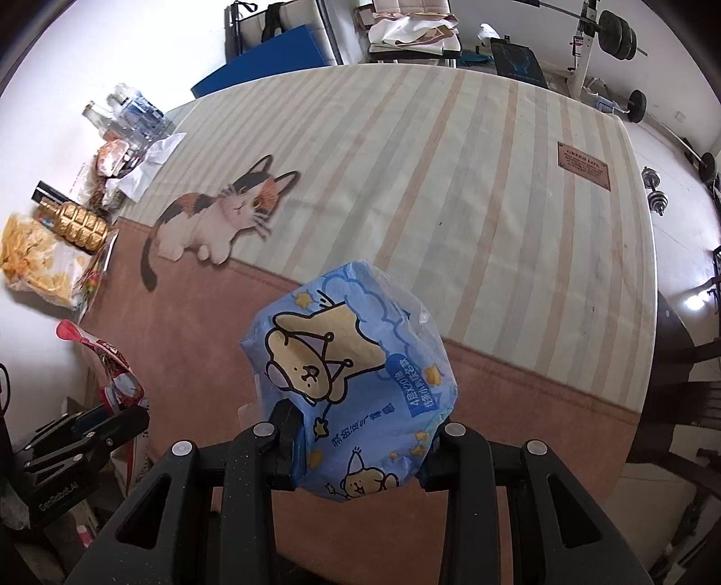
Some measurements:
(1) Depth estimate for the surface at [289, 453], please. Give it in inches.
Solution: 2.9 in from the camera.
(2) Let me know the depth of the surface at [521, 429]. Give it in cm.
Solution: The surface at [521, 429] sits about 20.1 cm away.
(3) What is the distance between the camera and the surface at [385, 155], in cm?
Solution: It's 31.7 cm away.
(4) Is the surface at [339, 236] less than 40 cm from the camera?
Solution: Yes.
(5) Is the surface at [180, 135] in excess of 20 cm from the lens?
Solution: Yes.
